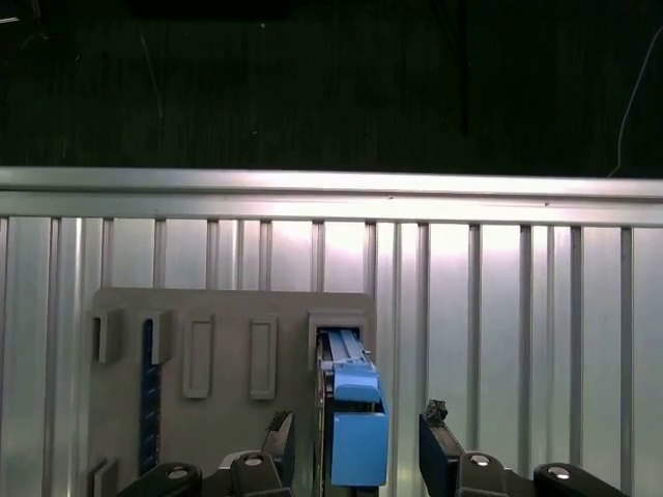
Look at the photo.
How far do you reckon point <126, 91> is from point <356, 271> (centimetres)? 106.5 cm
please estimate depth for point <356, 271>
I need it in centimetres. 30.9 cm
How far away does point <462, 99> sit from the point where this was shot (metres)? 1.116 m
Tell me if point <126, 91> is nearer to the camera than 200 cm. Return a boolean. true
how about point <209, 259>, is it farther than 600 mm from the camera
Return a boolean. false
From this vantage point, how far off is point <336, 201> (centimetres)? 31.0 cm
